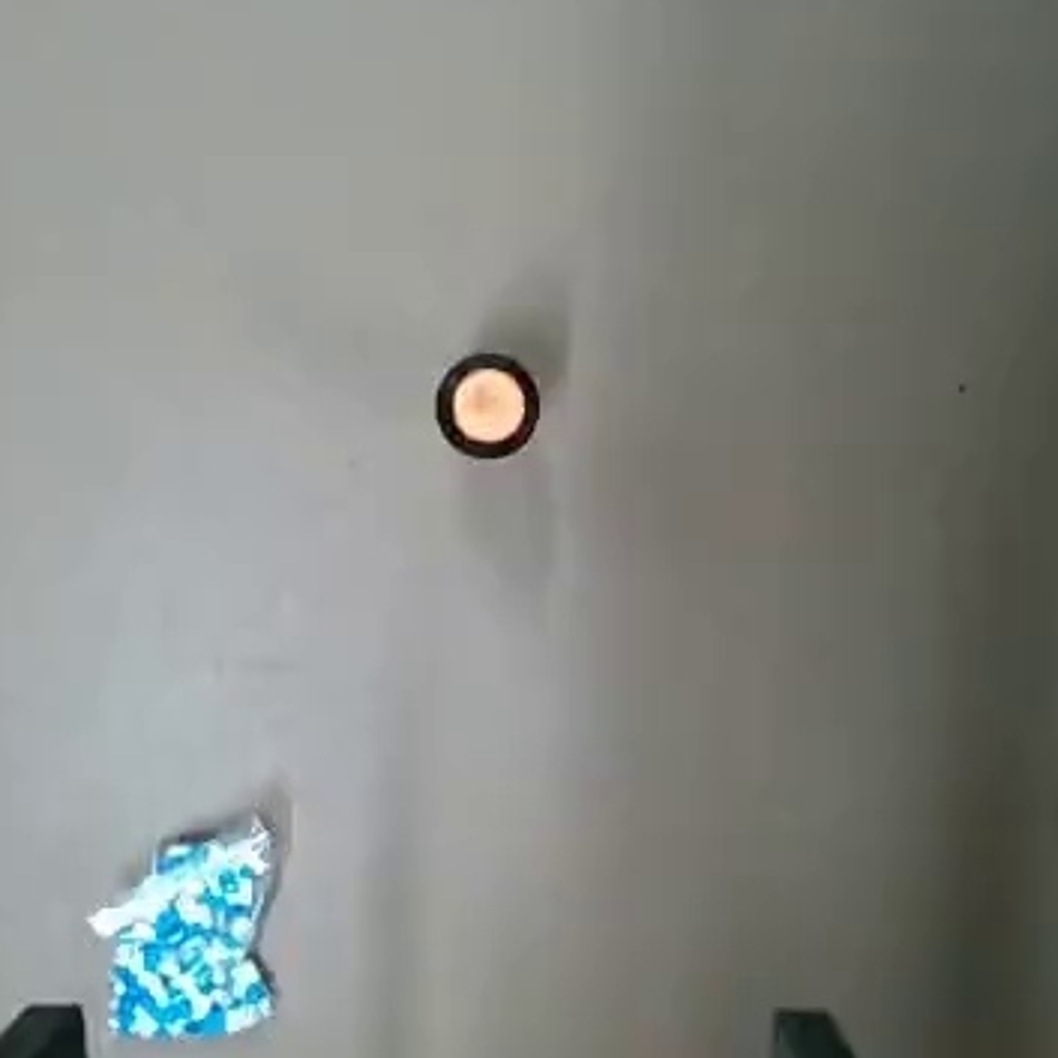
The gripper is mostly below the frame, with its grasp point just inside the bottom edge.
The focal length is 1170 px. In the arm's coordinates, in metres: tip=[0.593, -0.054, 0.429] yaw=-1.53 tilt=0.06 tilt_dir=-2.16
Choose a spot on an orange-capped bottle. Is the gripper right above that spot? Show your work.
Orange-capped bottle: pixel (487, 406)
Spot straight below the gripper: (449, 611)
Gap right in the image ≈ 0.017 m
Gap up in the image ≈ 0.097 m
Image right, in the arm's axes = (cos(yaw), sin(yaw)) = (cos(-1.53), sin(-1.53)) = (0.041, -0.999)
Image up, in the arm's axes = (-sin(yaw), cos(yaw)) = (0.999, 0.041)
Move = gap right × image right + gap up × image up = 0.017 × (0.041, -0.999) + 0.097 × (0.999, 0.041) = (0.098, -0.013) m
Target = tip + move = (0.593, -0.054) + (0.098, -0.013) = (0.691, -0.067) m
Distance to move = √(0.098² + (-0.013)²) = 0.099 m
Lined up (within 0.02 m)? 0.099 ≥ 0.02, so no
